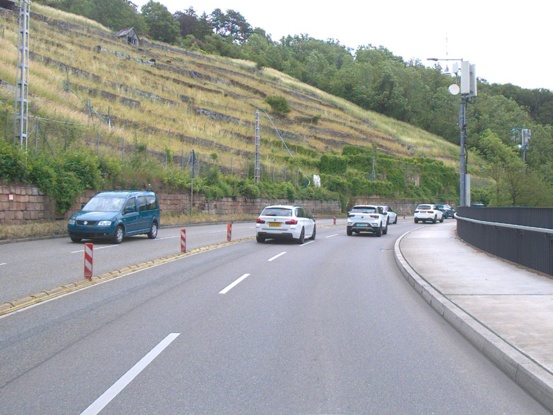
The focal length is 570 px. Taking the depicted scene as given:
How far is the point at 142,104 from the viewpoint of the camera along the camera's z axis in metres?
59.3

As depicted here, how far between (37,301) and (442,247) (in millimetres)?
13258

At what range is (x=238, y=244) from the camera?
21748 millimetres

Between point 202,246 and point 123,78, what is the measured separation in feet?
177

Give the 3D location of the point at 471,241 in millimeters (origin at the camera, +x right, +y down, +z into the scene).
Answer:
(6960, 1146, 20118)

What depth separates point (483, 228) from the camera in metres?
17.5

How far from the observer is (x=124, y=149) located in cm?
3539

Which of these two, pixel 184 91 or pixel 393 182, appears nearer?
pixel 184 91

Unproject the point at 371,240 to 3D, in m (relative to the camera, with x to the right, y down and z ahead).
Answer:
(4.35, 1.44, 26.01)

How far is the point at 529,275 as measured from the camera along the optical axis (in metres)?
11.1

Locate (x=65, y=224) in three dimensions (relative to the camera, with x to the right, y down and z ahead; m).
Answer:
(-8.38, 0.62, 23.17)

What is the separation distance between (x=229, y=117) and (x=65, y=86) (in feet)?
78.6

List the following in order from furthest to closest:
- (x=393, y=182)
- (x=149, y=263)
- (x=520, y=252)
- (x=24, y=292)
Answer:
1. (x=393, y=182)
2. (x=149, y=263)
3. (x=520, y=252)
4. (x=24, y=292)

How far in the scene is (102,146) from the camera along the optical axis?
108 feet

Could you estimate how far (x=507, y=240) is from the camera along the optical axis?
14.3 metres

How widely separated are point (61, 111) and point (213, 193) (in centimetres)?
1085

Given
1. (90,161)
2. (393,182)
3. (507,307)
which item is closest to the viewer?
(507,307)

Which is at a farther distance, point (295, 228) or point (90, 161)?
point (90, 161)

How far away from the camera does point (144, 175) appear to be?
30814 mm

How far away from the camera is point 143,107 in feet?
188

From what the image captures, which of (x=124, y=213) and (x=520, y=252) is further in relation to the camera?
(x=124, y=213)

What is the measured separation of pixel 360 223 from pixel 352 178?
40.3 m

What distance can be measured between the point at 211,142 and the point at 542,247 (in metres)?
43.4
